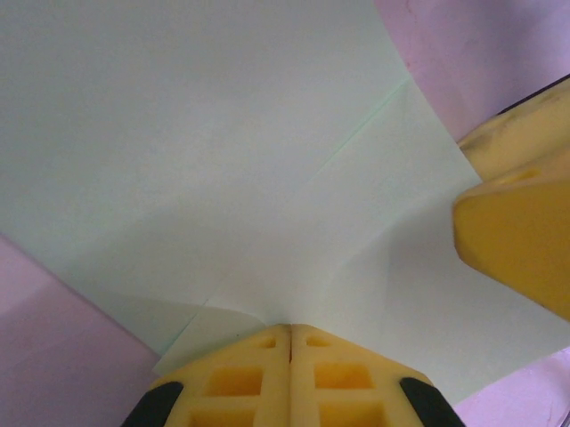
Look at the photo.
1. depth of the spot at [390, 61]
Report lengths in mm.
Its depth is about 99 mm.
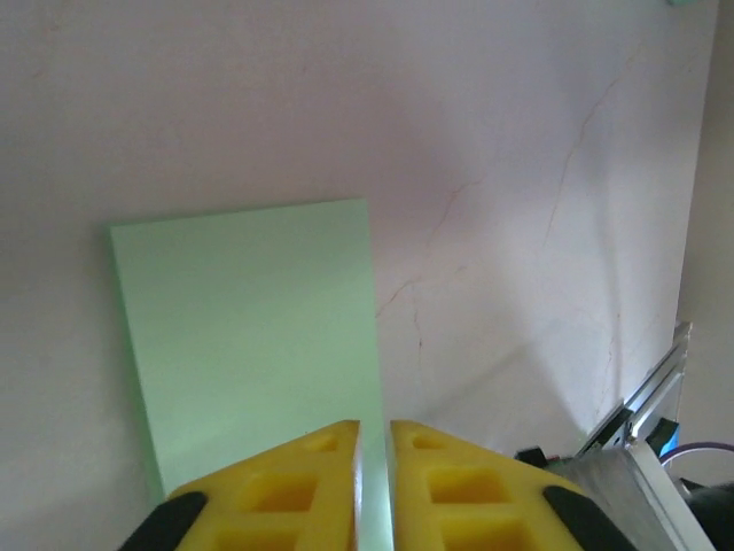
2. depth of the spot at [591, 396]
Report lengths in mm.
Its depth is about 403 mm.
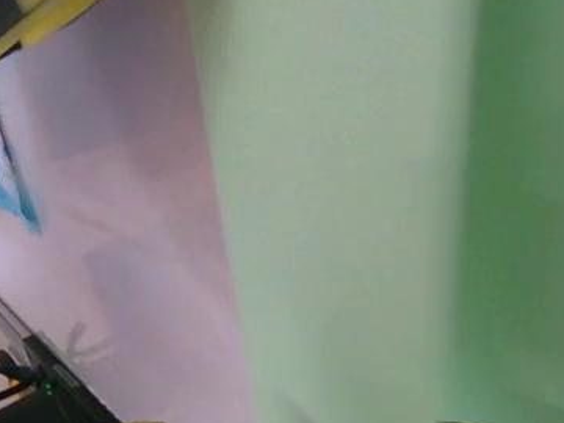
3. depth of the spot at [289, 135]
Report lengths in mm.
Its depth is about 135 mm.
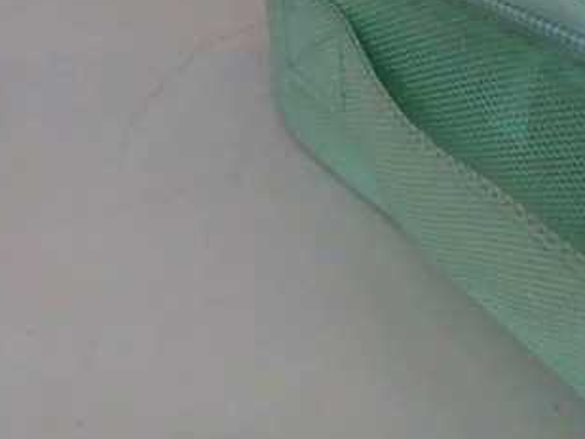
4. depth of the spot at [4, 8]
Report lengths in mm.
Its depth is about 329 mm.
